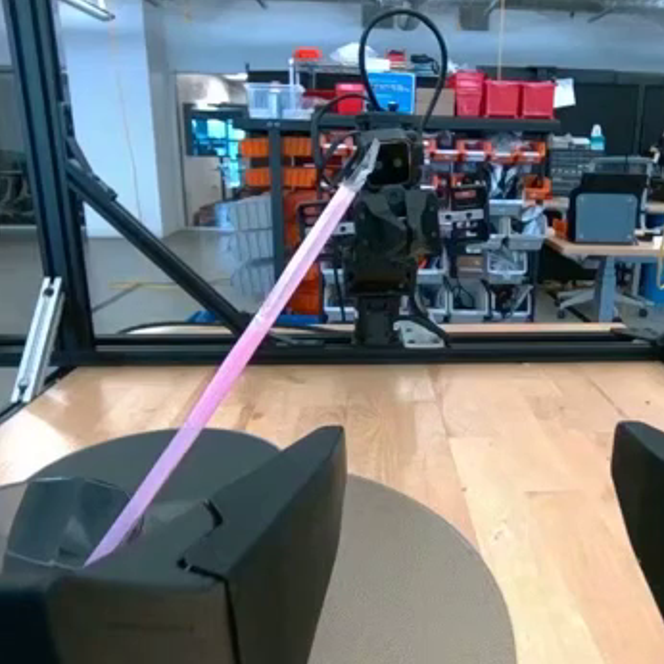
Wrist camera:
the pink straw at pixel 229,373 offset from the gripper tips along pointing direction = 10.6 centimetres
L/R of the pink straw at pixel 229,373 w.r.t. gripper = left
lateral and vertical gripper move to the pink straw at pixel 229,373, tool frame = left by 7.7 centimetres, down by 3.2 centimetres
